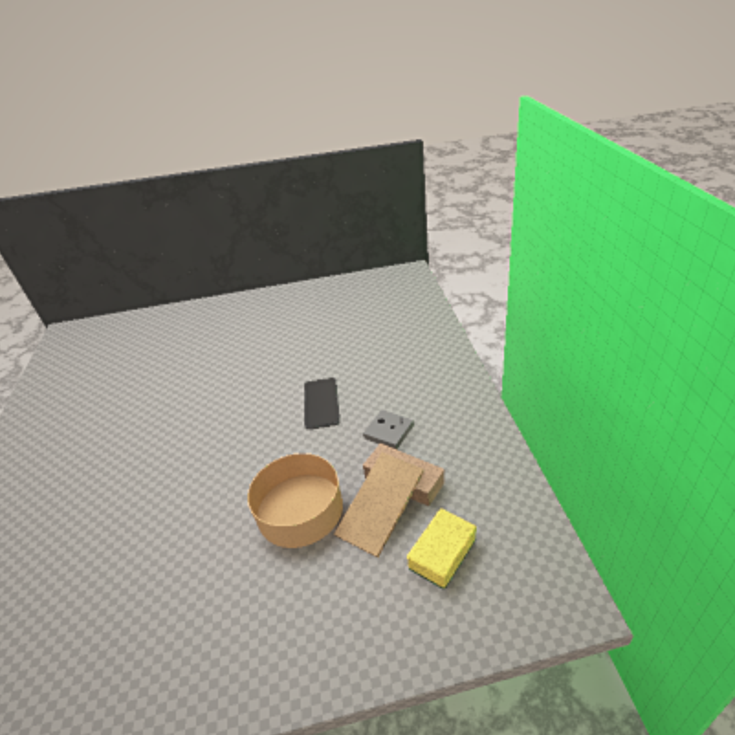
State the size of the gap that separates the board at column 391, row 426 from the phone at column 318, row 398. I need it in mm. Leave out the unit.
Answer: 65
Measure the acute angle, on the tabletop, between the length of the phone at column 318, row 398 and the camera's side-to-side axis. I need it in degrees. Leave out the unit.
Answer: 84
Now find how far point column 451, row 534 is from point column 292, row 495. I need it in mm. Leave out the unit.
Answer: 291
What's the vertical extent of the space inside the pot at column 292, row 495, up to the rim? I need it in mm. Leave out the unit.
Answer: 55
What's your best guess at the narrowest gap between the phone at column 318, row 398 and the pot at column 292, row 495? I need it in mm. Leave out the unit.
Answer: 114
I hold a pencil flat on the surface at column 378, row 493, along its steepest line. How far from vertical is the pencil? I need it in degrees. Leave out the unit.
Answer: 73
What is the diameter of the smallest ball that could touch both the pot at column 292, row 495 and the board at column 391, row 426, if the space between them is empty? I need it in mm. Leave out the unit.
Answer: 112
